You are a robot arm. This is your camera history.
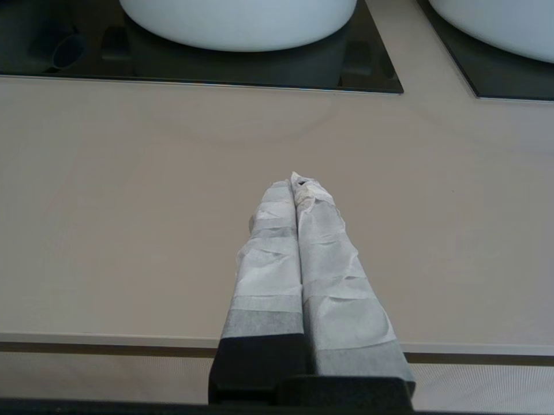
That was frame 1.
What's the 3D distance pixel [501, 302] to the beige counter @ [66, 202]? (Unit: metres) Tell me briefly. Around 0.324 metres, point to point.
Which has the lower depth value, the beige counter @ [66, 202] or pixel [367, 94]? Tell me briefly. The beige counter @ [66, 202] is closer.
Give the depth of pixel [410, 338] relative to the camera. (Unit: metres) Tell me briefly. 0.234 metres or so.
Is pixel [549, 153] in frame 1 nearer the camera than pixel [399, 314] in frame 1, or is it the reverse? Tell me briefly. Pixel [399, 314] in frame 1, I think.
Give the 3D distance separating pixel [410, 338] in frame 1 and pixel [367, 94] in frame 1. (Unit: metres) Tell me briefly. Around 0.258 metres.
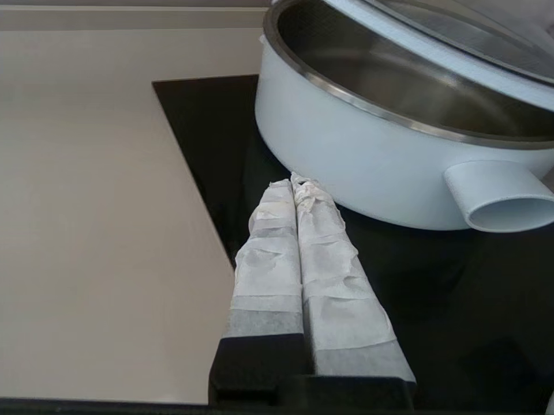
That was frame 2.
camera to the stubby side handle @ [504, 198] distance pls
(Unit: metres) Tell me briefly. 0.259 metres from the camera.
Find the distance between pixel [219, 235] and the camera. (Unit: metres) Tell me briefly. Looks like 0.313 metres.
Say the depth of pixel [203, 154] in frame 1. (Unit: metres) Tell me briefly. Approximately 0.324 metres.
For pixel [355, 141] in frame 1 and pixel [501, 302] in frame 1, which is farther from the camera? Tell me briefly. Pixel [355, 141] in frame 1 sits farther back.
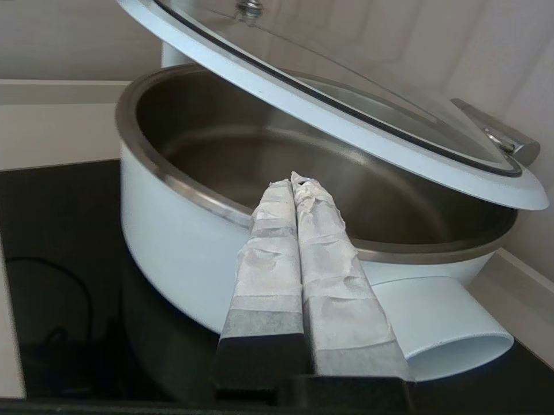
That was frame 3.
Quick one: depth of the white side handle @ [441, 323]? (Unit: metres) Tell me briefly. I'd say 0.185 metres.
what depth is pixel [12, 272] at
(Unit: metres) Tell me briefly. It's roughly 0.261 metres from the lens.
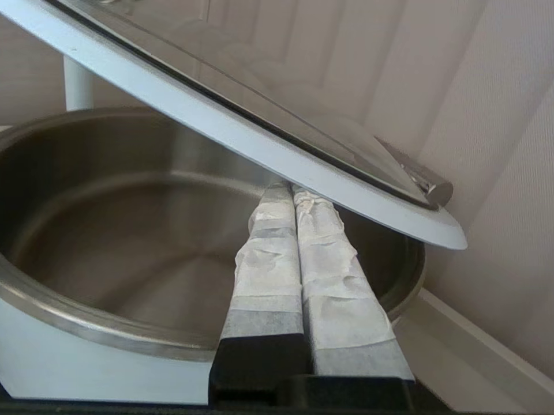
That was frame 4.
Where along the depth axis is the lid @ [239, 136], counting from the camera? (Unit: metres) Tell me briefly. It's about 0.129 metres away.
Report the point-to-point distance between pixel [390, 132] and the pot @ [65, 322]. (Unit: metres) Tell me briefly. approx 0.357 metres
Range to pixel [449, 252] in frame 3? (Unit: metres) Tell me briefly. 0.208 metres or so.
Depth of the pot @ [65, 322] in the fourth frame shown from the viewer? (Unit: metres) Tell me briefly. I'd say 0.144 metres.
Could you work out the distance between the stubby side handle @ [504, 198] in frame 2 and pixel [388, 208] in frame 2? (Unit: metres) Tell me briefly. My estimate is 0.092 metres.
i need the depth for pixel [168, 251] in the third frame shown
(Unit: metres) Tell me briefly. Close to 0.239 metres.
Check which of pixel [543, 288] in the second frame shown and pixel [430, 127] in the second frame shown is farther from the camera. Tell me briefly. Looks like pixel [543, 288] in the second frame shown.
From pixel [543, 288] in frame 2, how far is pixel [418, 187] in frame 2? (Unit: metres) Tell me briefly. 0.146 metres
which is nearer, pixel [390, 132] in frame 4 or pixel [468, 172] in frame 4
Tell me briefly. I'd say pixel [468, 172] in frame 4.
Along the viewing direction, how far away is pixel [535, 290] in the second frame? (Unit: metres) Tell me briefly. I'd estimate 0.324 metres.
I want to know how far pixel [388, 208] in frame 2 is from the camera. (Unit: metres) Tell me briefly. 0.330 metres.
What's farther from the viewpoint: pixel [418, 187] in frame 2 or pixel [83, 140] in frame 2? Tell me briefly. Pixel [83, 140] in frame 2 is the farther one.
